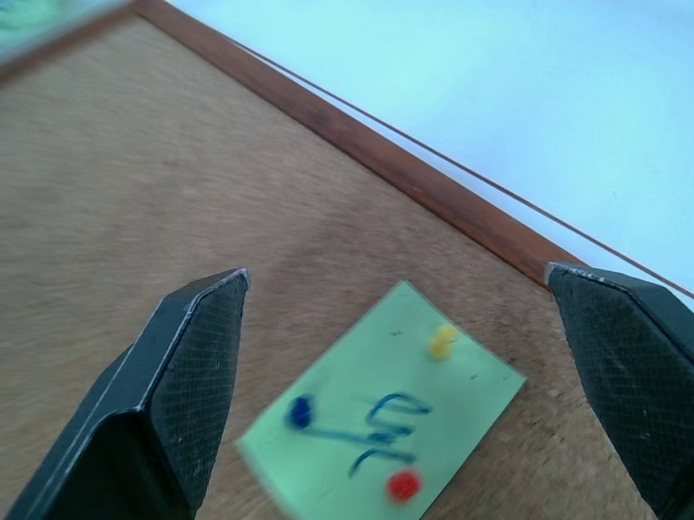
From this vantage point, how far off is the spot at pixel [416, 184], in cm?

~18.1 centimeters

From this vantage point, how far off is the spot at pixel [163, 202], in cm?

~17.9 centimeters

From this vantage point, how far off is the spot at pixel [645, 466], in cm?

~6.9 centimeters

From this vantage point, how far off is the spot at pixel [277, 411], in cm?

~13.3 centimeters

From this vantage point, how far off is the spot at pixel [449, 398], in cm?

~13.4 centimeters

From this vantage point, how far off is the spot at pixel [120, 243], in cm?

~16.8 centimeters

